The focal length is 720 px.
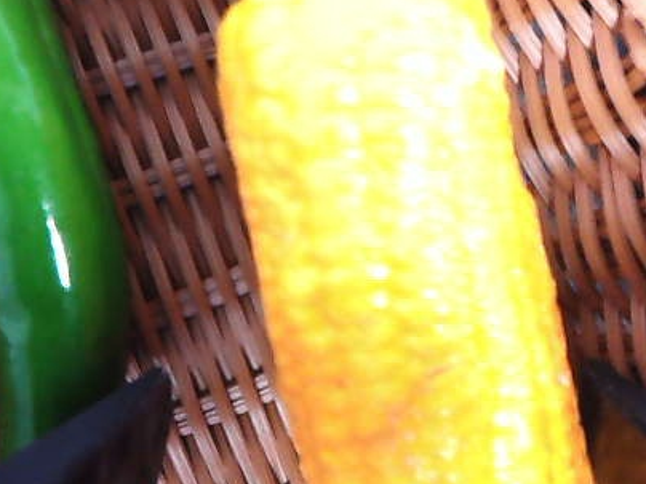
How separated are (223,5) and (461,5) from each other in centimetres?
5.8

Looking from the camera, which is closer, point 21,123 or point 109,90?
point 21,123

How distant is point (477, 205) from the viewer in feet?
0.324

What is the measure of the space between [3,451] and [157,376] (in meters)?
0.028

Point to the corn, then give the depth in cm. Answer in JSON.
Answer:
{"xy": [398, 289], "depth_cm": 9.6}

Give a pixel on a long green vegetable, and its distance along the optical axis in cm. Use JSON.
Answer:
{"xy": [0, 146], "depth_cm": 11.5}

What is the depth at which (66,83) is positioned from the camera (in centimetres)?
11.9

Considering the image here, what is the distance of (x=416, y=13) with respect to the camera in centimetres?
9.7

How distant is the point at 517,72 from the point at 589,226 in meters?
0.028

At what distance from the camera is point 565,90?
11.1cm

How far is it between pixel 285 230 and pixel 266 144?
1.2cm

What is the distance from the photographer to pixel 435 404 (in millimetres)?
98

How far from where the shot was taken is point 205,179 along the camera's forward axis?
0.472ft

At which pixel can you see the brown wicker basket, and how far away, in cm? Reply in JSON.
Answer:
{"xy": [622, 146], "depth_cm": 10.6}

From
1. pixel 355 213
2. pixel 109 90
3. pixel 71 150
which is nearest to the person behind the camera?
pixel 355 213

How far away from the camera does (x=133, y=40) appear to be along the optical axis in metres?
0.140

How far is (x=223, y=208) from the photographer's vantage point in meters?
0.145

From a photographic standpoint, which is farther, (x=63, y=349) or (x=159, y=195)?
(x=159, y=195)

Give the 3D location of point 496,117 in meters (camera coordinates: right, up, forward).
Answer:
(0.025, 0.018, 0.103)

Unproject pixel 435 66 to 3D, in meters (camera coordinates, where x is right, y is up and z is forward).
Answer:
(0.015, 0.024, 0.096)
